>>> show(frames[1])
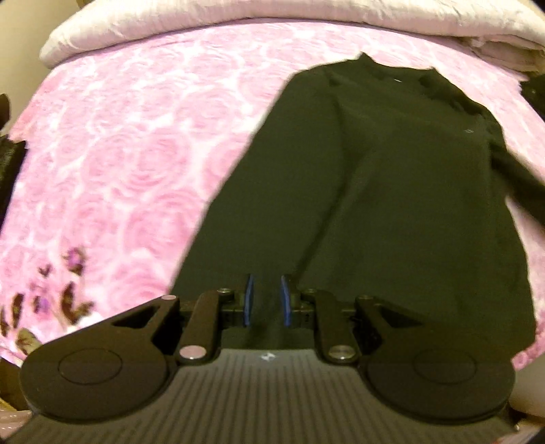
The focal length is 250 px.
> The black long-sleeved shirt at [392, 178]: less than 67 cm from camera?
yes
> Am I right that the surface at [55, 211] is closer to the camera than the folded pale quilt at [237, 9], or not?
yes
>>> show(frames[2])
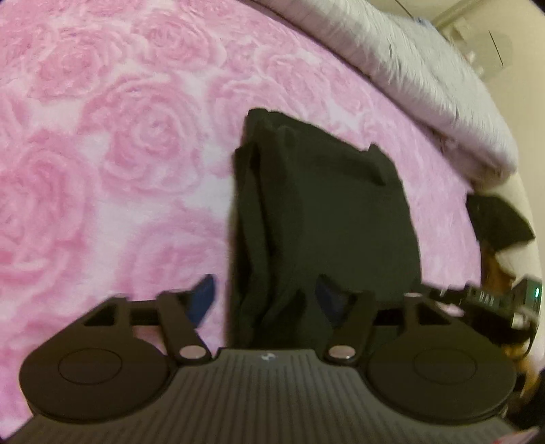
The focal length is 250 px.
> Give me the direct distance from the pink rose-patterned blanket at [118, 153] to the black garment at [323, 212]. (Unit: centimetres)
around 17 cm
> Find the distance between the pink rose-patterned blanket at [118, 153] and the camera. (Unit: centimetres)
around 16 cm
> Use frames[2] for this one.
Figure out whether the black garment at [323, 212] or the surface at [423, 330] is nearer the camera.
the surface at [423, 330]
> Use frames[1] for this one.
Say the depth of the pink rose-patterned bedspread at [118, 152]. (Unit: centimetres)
around 35 cm
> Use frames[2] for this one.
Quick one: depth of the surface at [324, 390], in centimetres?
around 5 cm
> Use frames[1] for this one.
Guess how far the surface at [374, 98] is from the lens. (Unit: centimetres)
around 36 cm
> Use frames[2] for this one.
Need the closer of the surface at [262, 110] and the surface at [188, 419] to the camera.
the surface at [188, 419]
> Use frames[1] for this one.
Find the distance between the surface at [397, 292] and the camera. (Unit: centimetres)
around 24 cm
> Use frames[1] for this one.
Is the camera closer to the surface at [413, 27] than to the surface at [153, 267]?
no
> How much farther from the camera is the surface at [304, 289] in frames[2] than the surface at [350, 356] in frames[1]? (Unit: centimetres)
13 cm
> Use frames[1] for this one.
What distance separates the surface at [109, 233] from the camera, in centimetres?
around 28 cm
